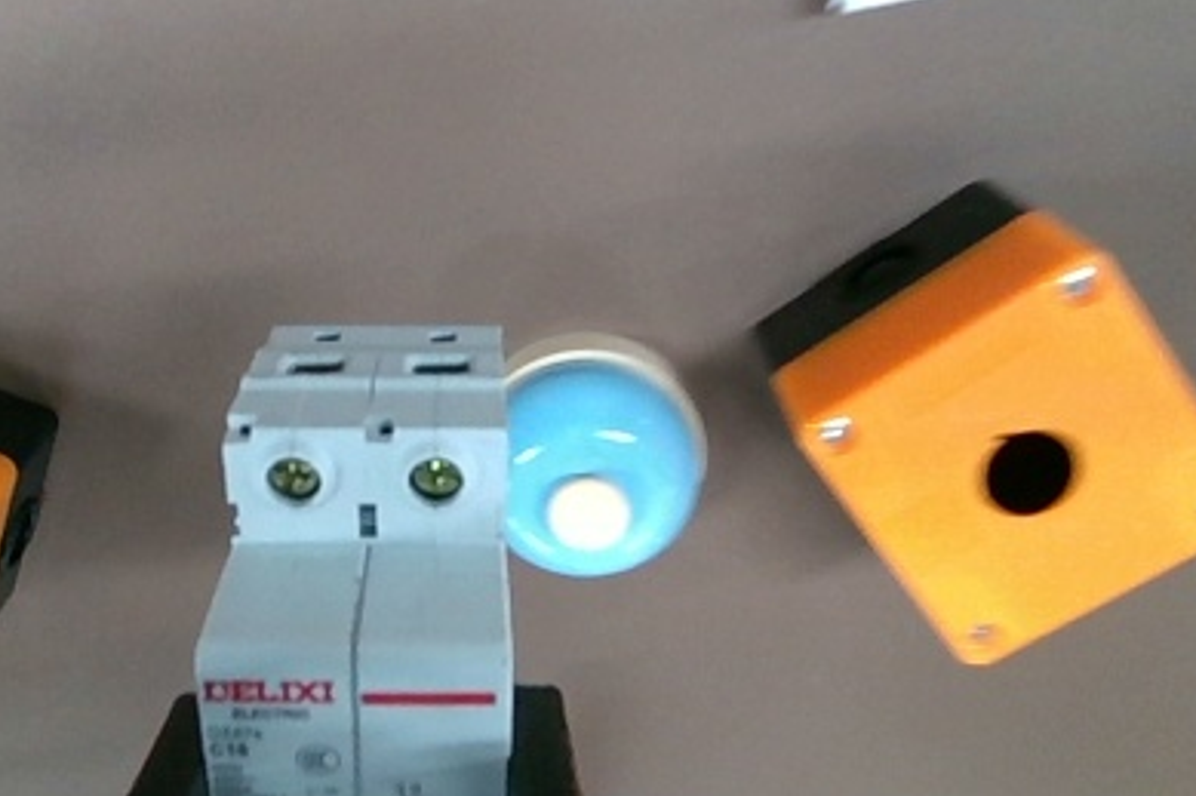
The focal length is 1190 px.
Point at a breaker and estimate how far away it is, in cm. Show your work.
Location: (358, 628)
Edges: (198, 660), (511, 660)
Apparent span = 511 - 198 = 313 px
True span: about 3.6 cm
Depth = focal length * true span / apparent span = 1190 * 3.6 / 313 = 13.7 cm
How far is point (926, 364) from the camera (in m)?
0.25
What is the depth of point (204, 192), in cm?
31.8
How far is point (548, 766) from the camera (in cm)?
13.6
